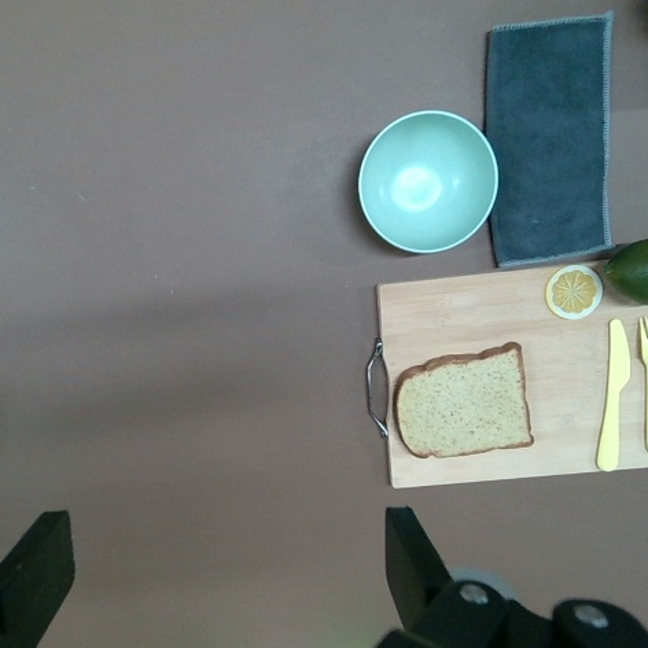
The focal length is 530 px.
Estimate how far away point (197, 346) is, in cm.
59.6
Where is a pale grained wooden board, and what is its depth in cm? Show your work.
Location: (471, 313)
Edges: (530, 269), (546, 473)
Apparent size = √((546 − 530)² + (473 − 269)²) = 205 px
Real size ≈ 23.2 cm
Distance from the camera = focal length × real size ÷ apparent size = 530 × 23.2 ÷ 205 = 60.0 cm
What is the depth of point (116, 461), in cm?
62.5
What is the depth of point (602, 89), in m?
0.531
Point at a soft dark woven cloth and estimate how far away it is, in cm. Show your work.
Location: (547, 80)
Edges: (548, 21), (548, 261)
Apparent size = 261 − 21 = 240 px
Real size ≈ 23.8 cm
Distance from the camera = focal length × real size ÷ apparent size = 530 × 23.8 ÷ 240 = 52.6 cm
